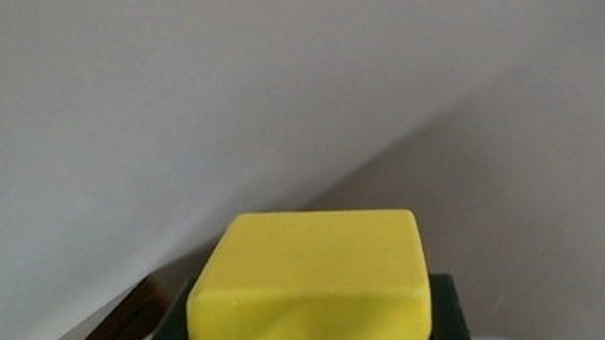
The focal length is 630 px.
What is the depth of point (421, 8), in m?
0.405
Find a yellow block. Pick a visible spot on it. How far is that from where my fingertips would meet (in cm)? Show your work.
Where the fingertips would meet: at (319, 305), depth ≈ 16.4 cm
Yellow block: at (308, 302), depth ≈ 12.2 cm
Forward = object depth - fingertip depth = 12.2 - 16.4 = -4.2 cm
Right of the fingertips ≈ 0.1 cm
Down from the fingertips ≈ -1.6 cm
Total distance = sqrt(forward^2 + right^2 + down^2) = sqrt((-4.2)^2 + 0.1^2 + (-1.6)^2) = 4.5 cm
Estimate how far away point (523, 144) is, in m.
0.411
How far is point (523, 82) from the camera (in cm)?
40.5
